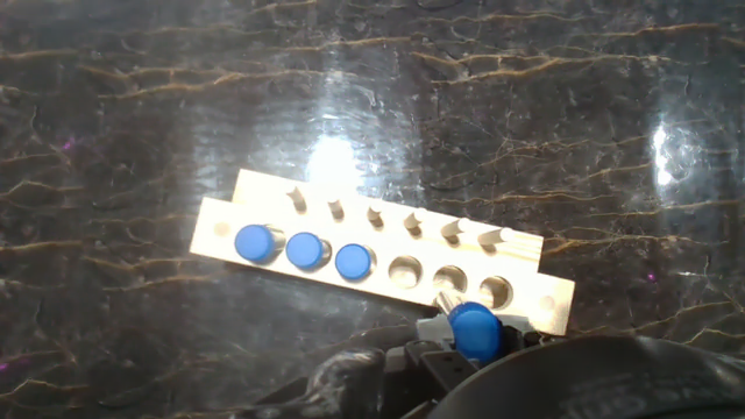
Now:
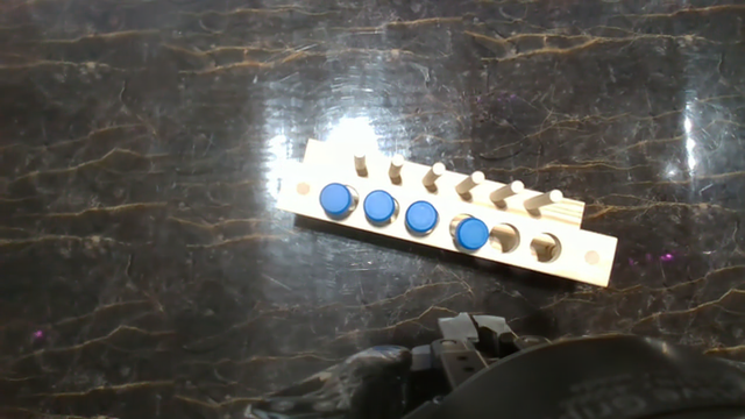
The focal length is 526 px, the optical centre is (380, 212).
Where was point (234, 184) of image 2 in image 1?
[157, 219]
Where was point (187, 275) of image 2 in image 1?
[104, 322]
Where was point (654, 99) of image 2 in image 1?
[618, 124]
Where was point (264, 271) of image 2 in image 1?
[191, 317]
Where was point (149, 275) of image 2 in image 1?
[60, 322]
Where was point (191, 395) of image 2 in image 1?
out of view
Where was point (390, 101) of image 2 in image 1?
[332, 127]
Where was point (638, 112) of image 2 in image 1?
[601, 138]
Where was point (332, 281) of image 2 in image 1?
[267, 326]
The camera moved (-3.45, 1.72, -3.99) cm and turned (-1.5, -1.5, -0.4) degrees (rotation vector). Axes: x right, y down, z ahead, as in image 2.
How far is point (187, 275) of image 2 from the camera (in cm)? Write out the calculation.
Same point in image 1: (104, 322)
Lens distortion: small
Without the rotation = (104, 322) rotated by (1.5, 1.5, 0.4) degrees = (122, 305)
Disparity in x = 122 - 187 = -65 px
Pixels from centre = 122 - 380 = -258 px
Depth = (focal length · move right - pixels from centre · move ahead) / disparity = (526 · (-3.45) - (-258) · (-3.99)) / (-65) = (-1814.7 - 1029.42) / (-65) = -2844.12 / (-65) = 43.8 cm
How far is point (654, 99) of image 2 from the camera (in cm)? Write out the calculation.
Same point in image 1: (618, 124)
Lens distortion: small
Without the rotation = (618, 124) rotated by (1.5, 1.5, 0.4) degrees = (637, 110)
Disparity in x = 637 - 654 = -17 px
Pixels from centre = 637 - 380 = 257 px
Depth = (focal length · move right - pixels from centre · move ahead) / disparity = (526 · (-3.45) - 257 · (-3.99)) / (-17) = (-1814.7 - (-1025.43)) / (-17) = -789.27 / (-17) = 46.4 cm
